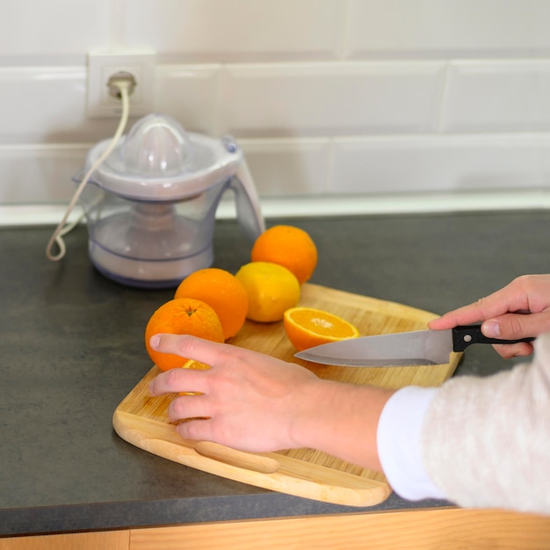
the orange at pixel (x=181, y=324) real width	0.07 m
width of the kitchen knife at pixel (x=400, y=348)	0.03 m
front-most of the kitchen knife at pixel (x=400, y=348), the white power cord at pixel (x=123, y=121)	The kitchen knife
estimated 3D distance, the orange at pixel (x=181, y=324) to the juicer lid at pixel (x=163, y=162)	0.23 m
real length of the juicer lid at pixel (x=163, y=162)	0.17 m
the halved orange at pixel (x=315, y=328) maximum length	0.08 m
the halved orange at pixel (x=315, y=328) camera distance	1.28 m
